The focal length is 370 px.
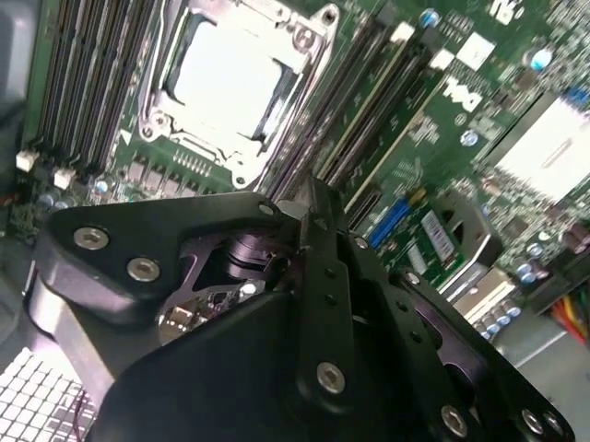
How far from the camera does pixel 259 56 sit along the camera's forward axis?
16.8 cm

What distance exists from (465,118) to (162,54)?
0.499 feet

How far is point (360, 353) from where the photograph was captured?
0.276ft

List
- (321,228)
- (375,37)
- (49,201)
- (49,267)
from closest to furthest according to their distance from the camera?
1. (49,267)
2. (321,228)
3. (375,37)
4. (49,201)

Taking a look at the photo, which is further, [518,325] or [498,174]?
[518,325]

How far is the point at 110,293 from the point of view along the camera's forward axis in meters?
0.066

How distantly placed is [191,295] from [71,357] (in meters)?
0.033

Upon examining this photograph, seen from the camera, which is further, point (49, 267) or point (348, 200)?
point (348, 200)

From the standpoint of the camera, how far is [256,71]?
171 mm

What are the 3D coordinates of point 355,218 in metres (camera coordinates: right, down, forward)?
(0.036, 0.000, 0.211)

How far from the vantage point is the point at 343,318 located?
8.2cm

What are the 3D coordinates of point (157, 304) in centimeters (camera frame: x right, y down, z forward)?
(-2.6, 1.7, 7.0)

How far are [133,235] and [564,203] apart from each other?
8.83 inches

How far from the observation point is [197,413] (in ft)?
0.182

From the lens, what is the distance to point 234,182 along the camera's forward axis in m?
0.208

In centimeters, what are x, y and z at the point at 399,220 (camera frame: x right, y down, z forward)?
(5.9, 0.1, 20.2)

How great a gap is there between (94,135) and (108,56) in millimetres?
45

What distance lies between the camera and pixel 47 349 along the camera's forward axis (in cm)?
7.8

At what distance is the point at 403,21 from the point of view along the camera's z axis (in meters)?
0.163

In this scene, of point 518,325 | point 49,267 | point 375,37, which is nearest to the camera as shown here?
point 49,267

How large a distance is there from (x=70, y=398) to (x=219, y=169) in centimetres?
14.2

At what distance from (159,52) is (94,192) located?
9.5 cm
